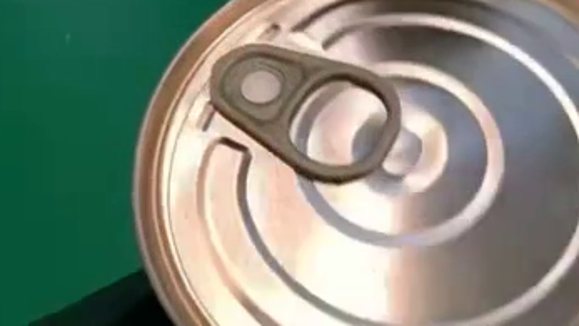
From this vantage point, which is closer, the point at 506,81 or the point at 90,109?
the point at 506,81

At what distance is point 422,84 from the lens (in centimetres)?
9.2

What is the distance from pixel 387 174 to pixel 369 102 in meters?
0.01

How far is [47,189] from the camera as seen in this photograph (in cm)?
16.4

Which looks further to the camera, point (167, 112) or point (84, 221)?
point (84, 221)

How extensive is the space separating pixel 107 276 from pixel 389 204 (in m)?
0.09

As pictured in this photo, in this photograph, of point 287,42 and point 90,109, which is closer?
point 287,42

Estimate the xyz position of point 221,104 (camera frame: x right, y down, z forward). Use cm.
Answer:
(-1.1, -1.0, 9.2)

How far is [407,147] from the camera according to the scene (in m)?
0.09

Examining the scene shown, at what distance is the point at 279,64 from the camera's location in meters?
0.09

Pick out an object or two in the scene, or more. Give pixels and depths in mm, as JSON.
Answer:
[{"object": "can", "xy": [417, 206], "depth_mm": 85}]

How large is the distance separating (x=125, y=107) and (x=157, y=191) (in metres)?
0.10

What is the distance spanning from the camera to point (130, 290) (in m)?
0.09

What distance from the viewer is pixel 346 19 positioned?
0.10 m

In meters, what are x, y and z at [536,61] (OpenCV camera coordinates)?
(0.042, -0.017, 0.089)

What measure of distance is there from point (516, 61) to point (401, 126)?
0.076ft

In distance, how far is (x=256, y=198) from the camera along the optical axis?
0.287 feet

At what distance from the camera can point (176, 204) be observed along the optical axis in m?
0.09
